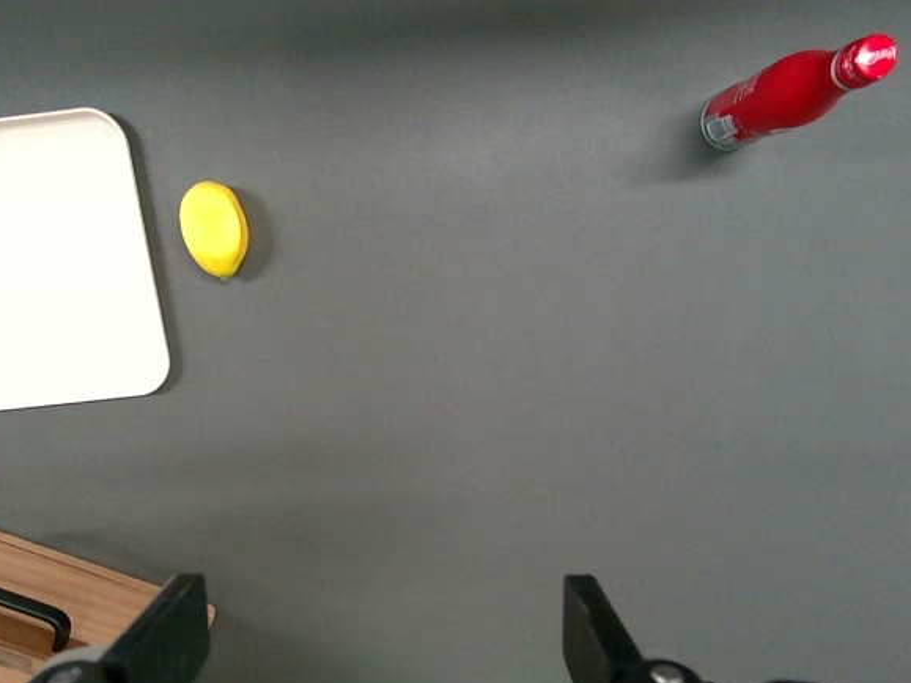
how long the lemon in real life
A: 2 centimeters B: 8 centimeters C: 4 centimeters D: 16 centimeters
B
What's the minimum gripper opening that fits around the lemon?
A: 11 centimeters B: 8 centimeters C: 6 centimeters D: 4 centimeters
C
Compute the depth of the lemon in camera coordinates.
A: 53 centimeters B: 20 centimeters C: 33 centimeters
A
